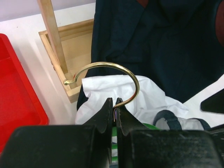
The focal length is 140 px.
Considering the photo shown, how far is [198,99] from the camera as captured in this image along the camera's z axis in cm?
45.0

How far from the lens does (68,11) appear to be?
1.810ft

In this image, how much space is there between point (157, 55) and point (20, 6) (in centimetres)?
50.6

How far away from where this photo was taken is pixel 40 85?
39.2cm

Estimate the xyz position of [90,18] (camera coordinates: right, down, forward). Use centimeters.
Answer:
(-9.3, -27.0, 55.3)

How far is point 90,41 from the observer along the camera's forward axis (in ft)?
1.60

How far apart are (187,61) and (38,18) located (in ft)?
1.75

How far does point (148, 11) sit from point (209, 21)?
11.3cm

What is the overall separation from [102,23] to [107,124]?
26.3cm

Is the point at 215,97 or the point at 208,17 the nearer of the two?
the point at 215,97

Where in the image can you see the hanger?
(135, 82)

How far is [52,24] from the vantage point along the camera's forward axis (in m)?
0.26

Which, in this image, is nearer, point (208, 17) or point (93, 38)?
point (208, 17)

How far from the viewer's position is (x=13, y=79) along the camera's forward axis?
15.01 inches

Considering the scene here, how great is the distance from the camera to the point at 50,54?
1.252 ft

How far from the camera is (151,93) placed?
310 mm

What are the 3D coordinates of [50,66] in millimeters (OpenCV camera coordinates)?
(-196, -56, 425)

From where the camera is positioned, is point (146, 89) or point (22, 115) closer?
point (146, 89)
